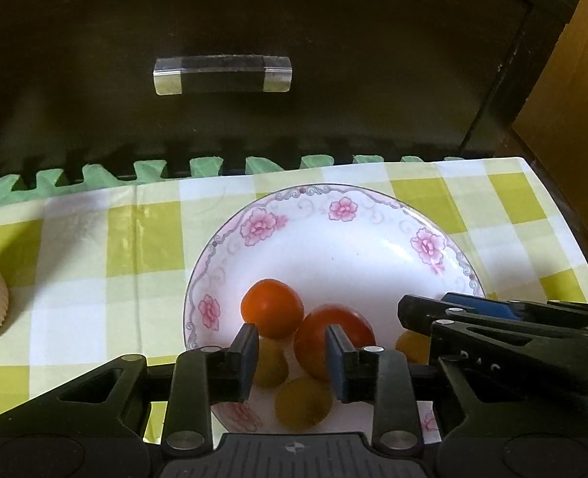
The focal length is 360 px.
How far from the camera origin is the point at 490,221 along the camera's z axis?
0.291 metres

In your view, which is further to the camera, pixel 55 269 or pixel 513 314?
pixel 55 269

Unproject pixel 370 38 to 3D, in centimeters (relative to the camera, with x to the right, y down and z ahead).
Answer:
(5.3, -14.1, 22.2)

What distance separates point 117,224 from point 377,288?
0.188 metres

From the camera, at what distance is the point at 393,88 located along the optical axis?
0.260 m

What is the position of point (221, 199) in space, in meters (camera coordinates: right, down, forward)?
(-0.054, -0.029, 0.265)

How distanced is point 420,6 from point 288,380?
25.3cm

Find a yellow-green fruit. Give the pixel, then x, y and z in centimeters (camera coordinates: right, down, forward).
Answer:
(303, 403), at (0.5, 8.2, 16.9)

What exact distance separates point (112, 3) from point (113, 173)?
141 mm

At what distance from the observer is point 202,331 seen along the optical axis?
182 mm

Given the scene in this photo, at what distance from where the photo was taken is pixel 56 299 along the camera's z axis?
20.1 centimetres

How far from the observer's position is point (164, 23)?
0.189 metres

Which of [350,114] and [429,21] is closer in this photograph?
[429,21]

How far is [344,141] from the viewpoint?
0.981 ft

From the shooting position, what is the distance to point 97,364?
18.5 cm

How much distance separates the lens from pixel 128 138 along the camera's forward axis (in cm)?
25.5

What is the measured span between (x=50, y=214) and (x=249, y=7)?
0.208 m

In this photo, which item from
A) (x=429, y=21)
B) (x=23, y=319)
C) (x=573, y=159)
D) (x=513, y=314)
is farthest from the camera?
(x=573, y=159)

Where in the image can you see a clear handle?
[223, 75]

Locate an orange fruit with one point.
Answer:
[271,307]
